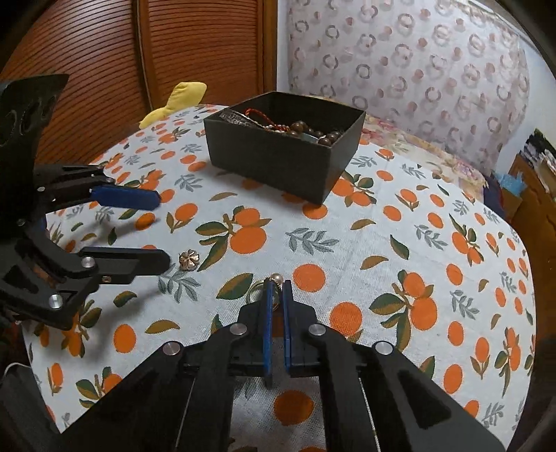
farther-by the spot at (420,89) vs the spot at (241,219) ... 0.997 m
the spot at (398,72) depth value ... 1.186 m
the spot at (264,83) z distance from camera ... 1.096 m
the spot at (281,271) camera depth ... 0.139 m
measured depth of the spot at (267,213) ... 0.173 m
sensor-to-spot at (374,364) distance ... 0.061 m
